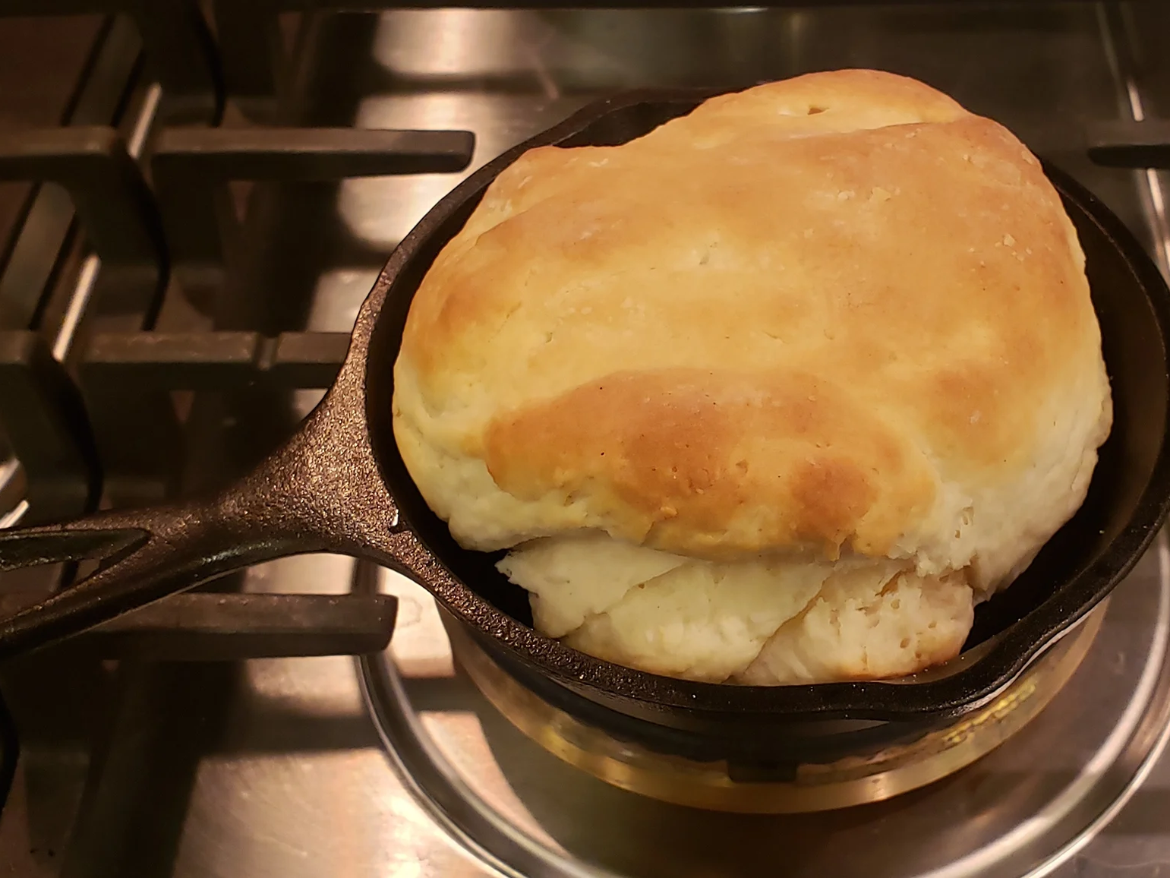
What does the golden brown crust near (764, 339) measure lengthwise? 13 cm, roughly.
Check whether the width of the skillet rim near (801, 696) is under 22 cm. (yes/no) yes
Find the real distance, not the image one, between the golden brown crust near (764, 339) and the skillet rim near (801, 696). approx 7 cm
